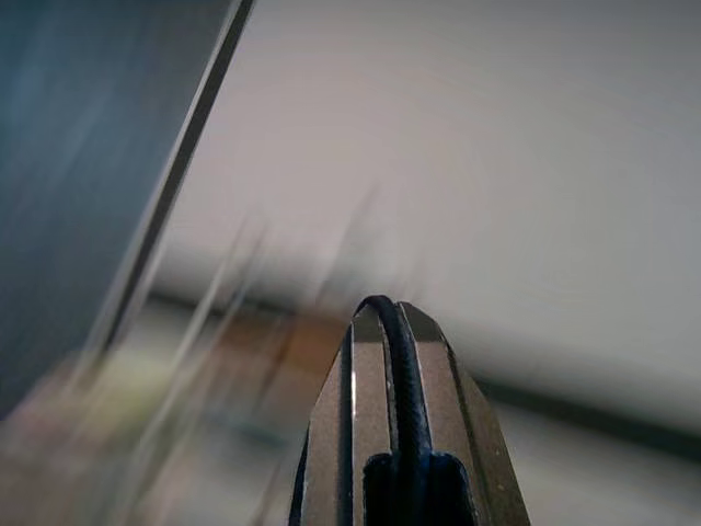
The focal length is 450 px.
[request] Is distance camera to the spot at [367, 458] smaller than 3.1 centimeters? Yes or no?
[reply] No
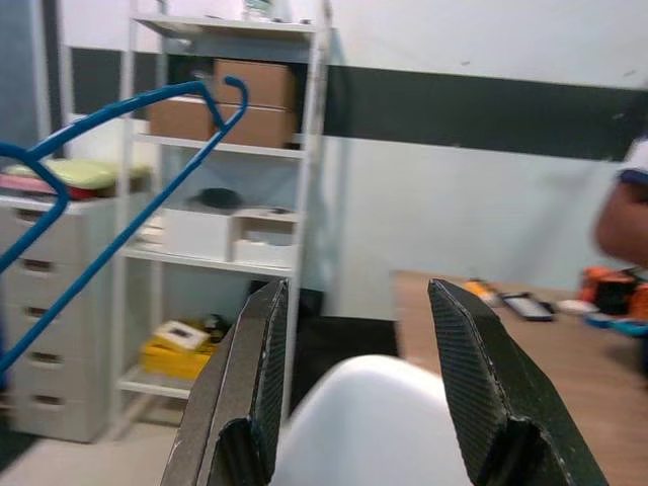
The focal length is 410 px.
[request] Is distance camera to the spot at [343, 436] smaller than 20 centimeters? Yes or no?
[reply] No
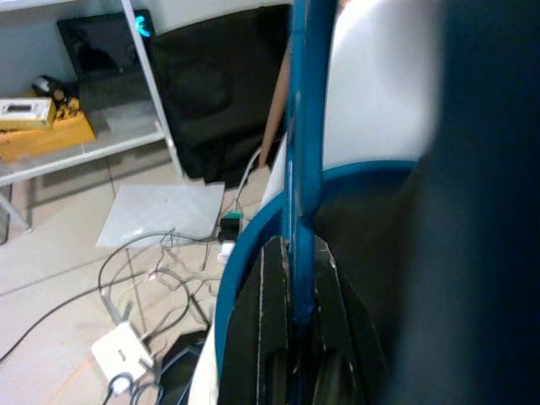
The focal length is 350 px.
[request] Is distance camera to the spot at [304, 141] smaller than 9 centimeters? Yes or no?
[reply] Yes
